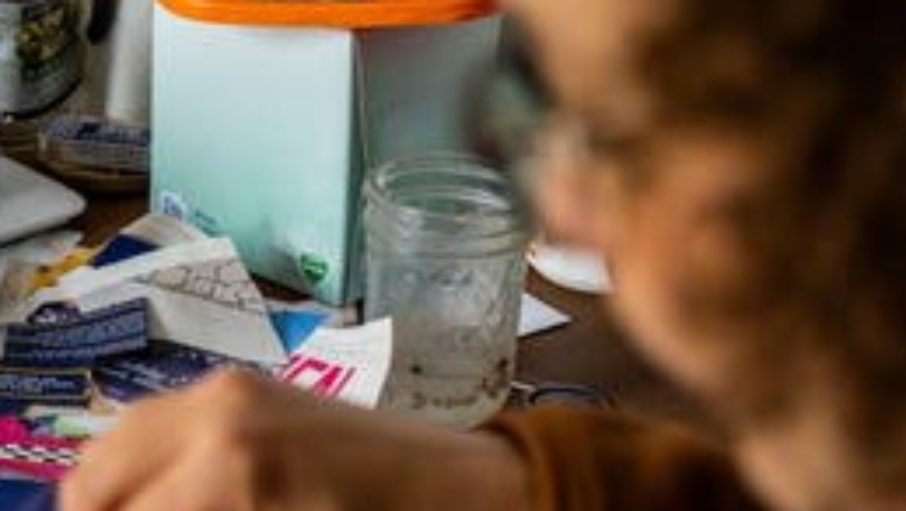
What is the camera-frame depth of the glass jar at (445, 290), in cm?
120.2
